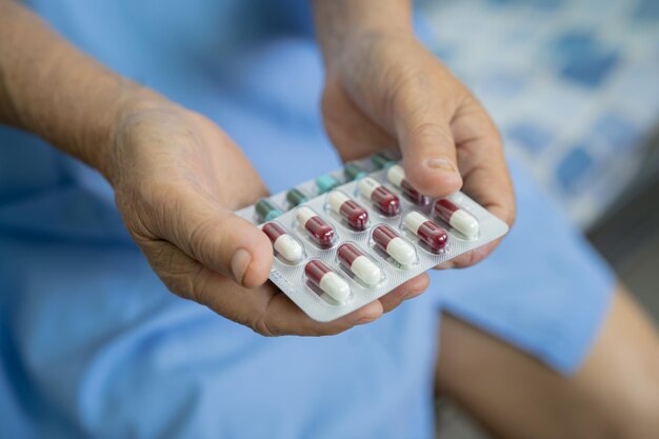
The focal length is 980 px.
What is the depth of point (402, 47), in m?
0.441
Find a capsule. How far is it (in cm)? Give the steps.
Position in the image: (426, 231)
Edge pixels: (405, 215), (445, 245)
Apparent size = √((445 - 405)² + (245 - 215)²) = 50 px
Physical size ≈ 2.0 cm
Distance from the camera = focal length × physical size / apparent size = 980 × 2.0 / 50 = 39.2 cm
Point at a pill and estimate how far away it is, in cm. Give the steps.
Position in the image: (327, 280)
Edge pixels: (307, 263), (347, 296)
Apparent size = √((347 - 307)² + (296 - 263)²) = 52 px
Physical size ≈ 1.9 cm
Distance from the camera = focal length × physical size / apparent size = 980 × 1.9 / 52 = 35.8 cm
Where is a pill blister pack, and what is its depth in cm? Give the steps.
Position in the image: (363, 234)
Edge pixels: (273, 246), (502, 221)
Apparent size = √((502 - 273)² + (246 - 221)²) = 230 px
Physical size ≈ 9.1 cm
Distance from the camera = focal length × physical size / apparent size = 980 × 9.1 / 230 = 38.8 cm
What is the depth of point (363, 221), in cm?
39.1
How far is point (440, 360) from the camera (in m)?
0.527
